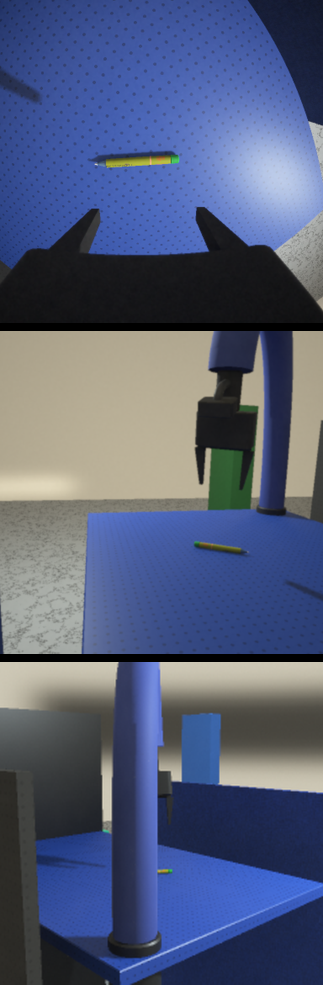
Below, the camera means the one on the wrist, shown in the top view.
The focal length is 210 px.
Can you tell how far the marker located at (139, 161) is from the camera?
(A) 0.26 m
(B) 0.44 m
(C) 0.76 m
(A) 0.26 m
Does pixel (286, 142) sit beyond the 0.2 m mark from the camera?
(A) No
(B) Yes
(B) Yes
Determine the distance from pixel (263, 53) to the marker located at (139, 161).
(A) 0.13 m
(B) 0.08 m
(C) 0.05 m
(D) 0.23 m
(D) 0.23 m
Pixel (263, 53) or pixel (128, 230), farther from camera?
(A) pixel (128, 230)
(B) pixel (263, 53)
(A) pixel (128, 230)
Guess how far pixel (224, 201) is from the lens.
(A) 0.31 m
(B) 0.55 m
(A) 0.31 m
Please tell me the depth of pixel (177, 54) as seen from the camera.
(A) 0.10 m
(B) 0.22 m
(C) 0.05 m
(B) 0.22 m
